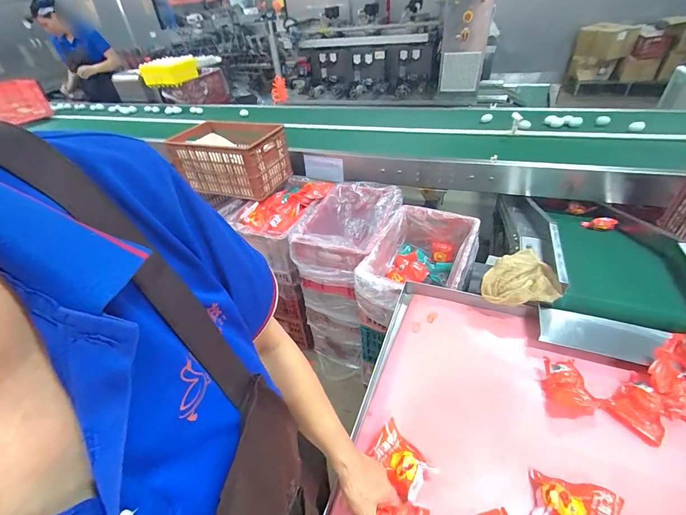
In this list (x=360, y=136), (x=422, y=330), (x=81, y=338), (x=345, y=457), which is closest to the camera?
(x=81, y=338)

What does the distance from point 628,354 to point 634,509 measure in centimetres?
29.1

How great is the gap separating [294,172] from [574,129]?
138.0 centimetres

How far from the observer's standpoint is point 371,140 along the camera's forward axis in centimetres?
183.4

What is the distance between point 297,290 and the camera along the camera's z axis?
4.741 ft

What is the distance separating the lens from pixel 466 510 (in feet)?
1.739

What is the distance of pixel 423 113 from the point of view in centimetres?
193.1

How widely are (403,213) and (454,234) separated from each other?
8.58 inches

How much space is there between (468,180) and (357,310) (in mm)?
755

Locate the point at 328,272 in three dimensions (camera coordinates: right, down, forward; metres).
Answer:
(-0.053, 0.057, 1.188)

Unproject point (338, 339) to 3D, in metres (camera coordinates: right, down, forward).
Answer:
(-0.023, 0.392, 1.527)

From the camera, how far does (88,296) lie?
0.463 feet

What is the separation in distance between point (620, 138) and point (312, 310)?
149.2cm

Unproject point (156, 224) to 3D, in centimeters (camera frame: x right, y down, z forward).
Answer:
(-12.4, -2.2, 21.2)

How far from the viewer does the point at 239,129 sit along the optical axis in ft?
5.156

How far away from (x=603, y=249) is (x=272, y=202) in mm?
1276

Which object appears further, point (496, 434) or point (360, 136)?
point (360, 136)

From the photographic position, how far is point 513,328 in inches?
31.06

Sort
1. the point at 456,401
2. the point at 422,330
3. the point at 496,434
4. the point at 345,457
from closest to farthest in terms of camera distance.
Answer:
1. the point at 345,457
2. the point at 496,434
3. the point at 456,401
4. the point at 422,330

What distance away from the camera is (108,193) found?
19.8cm

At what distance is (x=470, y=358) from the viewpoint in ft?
2.489

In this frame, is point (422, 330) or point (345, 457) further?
point (422, 330)

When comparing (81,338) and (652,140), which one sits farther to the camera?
(652,140)
